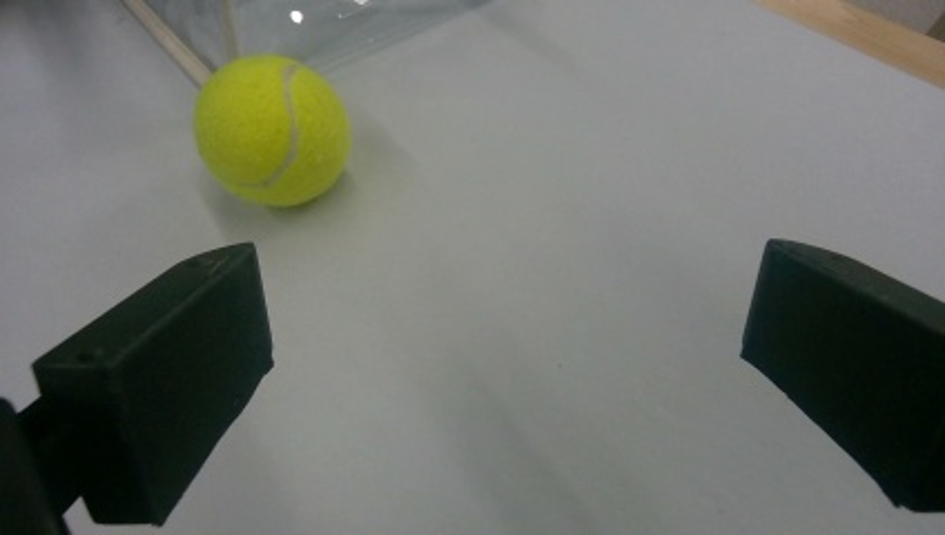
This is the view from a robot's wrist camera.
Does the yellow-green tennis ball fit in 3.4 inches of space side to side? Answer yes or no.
Yes.
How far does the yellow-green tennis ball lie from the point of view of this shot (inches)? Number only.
7.6
